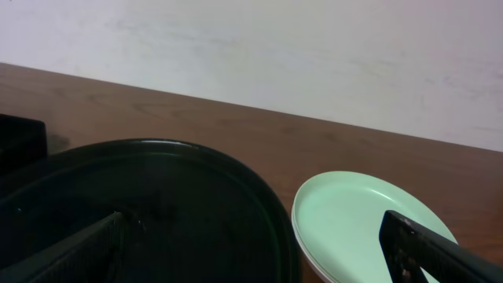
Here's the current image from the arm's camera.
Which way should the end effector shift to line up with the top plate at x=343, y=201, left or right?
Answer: right
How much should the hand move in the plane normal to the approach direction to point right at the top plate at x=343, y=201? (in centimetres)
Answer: right: 12.3 and down: 14.3
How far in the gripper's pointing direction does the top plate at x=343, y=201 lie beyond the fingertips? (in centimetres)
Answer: 20.3
